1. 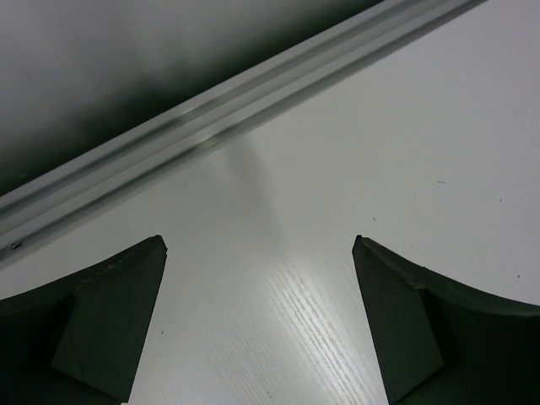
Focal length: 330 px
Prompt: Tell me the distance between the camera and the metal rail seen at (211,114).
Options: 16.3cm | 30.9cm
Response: 30.9cm

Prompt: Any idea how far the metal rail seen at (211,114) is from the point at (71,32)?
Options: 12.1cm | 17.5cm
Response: 12.1cm

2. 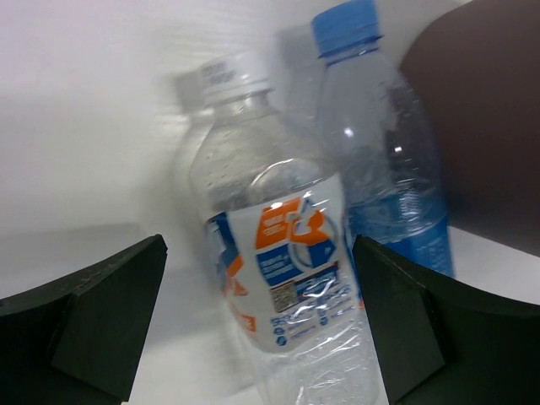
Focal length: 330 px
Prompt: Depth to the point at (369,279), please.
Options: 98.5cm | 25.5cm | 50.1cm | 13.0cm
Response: 13.0cm

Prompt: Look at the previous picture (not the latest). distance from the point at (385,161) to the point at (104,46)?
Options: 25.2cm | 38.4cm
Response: 25.2cm

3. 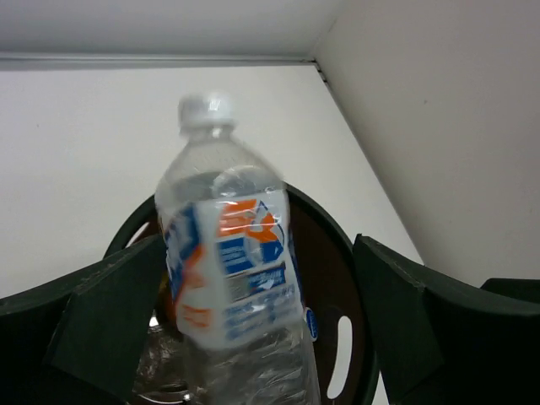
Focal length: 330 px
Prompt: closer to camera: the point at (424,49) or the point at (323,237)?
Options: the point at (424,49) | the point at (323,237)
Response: the point at (323,237)

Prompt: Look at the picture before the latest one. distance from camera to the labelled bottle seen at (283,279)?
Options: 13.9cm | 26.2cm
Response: 13.9cm

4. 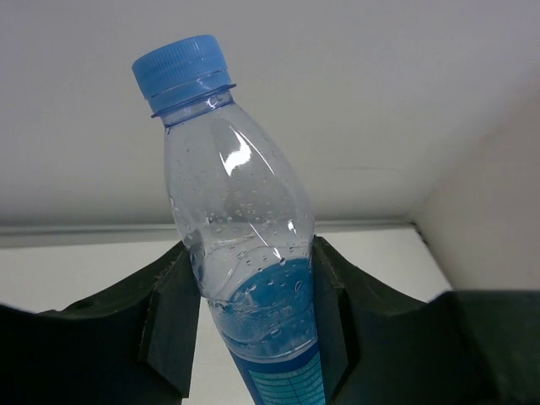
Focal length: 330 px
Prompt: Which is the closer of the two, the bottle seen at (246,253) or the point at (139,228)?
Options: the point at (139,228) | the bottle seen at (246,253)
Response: the bottle seen at (246,253)

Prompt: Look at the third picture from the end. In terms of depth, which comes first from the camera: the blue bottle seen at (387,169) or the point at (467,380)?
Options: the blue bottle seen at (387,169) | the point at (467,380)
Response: the point at (467,380)

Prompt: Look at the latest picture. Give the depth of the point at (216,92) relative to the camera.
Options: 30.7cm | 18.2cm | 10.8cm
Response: 10.8cm

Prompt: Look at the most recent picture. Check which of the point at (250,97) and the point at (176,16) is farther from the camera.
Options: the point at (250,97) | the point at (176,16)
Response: the point at (250,97)

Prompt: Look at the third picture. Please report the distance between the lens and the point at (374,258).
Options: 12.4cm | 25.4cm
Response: 12.4cm

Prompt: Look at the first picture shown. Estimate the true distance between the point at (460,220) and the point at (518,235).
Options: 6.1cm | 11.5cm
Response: 6.1cm

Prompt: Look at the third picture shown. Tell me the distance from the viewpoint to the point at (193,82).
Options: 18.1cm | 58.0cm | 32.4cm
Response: 58.0cm

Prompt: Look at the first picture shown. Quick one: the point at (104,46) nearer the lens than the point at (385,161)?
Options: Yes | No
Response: Yes

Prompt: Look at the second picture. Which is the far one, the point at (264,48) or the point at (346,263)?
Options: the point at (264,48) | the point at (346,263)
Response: the point at (264,48)

